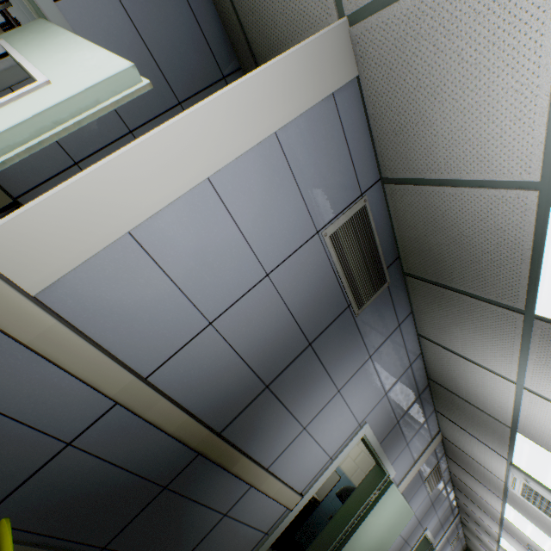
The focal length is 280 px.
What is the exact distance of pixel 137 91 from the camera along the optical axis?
1.08 meters

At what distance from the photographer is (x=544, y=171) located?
1351mm

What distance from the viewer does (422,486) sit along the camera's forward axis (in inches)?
212

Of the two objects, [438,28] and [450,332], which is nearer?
[438,28]

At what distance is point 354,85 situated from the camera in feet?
5.84

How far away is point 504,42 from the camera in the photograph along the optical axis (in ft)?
3.80

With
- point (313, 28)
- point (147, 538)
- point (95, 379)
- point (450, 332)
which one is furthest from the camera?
point (450, 332)

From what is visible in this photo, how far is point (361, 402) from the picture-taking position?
121 inches

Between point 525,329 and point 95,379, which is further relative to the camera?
point 525,329

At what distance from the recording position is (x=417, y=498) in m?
5.48

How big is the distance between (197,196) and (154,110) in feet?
4.55

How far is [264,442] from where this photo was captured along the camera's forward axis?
7.85 feet

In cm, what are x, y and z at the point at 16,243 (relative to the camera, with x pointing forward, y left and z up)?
(112, 105, 13)

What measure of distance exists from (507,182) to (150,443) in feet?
8.63

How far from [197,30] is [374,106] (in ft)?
5.46

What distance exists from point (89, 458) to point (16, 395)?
0.59 metres

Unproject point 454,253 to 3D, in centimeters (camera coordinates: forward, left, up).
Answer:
(208, -135, 17)

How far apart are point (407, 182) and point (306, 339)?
1419mm

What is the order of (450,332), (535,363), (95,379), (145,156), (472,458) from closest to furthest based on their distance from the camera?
1. (145,156)
2. (95,379)
3. (535,363)
4. (450,332)
5. (472,458)

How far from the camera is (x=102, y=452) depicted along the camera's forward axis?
162cm

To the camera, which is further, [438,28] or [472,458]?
[472,458]

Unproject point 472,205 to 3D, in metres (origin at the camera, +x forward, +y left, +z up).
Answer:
(1.72, -1.23, 0.44)

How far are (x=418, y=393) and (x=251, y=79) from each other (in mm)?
4214
